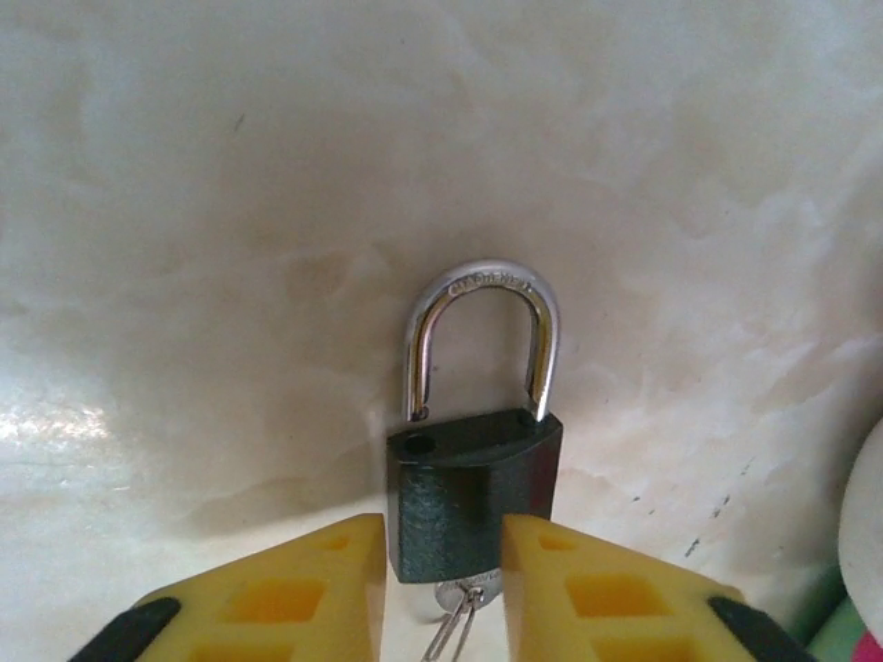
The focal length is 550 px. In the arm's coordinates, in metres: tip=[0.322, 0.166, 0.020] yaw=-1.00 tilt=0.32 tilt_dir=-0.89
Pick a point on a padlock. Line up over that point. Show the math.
Padlock: at (469, 504)
Going straight down, the gripper lands at: (440, 531)
Error right in the picture ≈ 0.005 m
Error up in the picture ≈ 0.005 m
Picture right, in the arm's axes = (cos(yaw), sin(yaw)) = (cos(-1.00), sin(-1.00)) = (0.540, -0.841)
Picture up, in the arm's axes = (-sin(yaw), cos(yaw)) = (0.841, 0.540)
Move = error right × picture right + error up × picture up = 0.005 × (0.540, -0.841) + 0.005 × (0.841, 0.540) = (0.007, -0.002) m
Goal = tip + move = (0.322, 0.166) + (0.007, -0.002) = (0.329, 0.164) m
Length of the move = √(0.007² + (-0.002)²) = 0.007 m
Lined up to begin with (within 0.02 m)? 0.007 < 0.02, so yes
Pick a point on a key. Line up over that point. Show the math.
Key: at (455, 614)
Going straight down, the gripper lands at: (440, 531)
Error right in the picture ≈ 0.007 m
Error up in the picture ≈ -0.034 m
Picture right, in the arm's axes = (cos(yaw), sin(yaw)) = (cos(-1.00), sin(-1.00)) = (0.540, -0.841)
Picture up, in the arm's axes = (-sin(yaw), cos(yaw)) = (0.841, 0.540)
Move = error right × picture right + error up × picture up = 0.007 × (0.540, -0.841) + (-0.034) × (0.841, 0.540) = (-0.025, -0.024) m
Goal = tip + move = (0.322, 0.166) + (-0.025, -0.024) = (0.297, 0.142) m
Length of the move = √((-0.025)² + (-0.024)²) = 0.035 m
Lined up to begin with (within 0.02 m)? 0.035 ≥ 0.02, so no
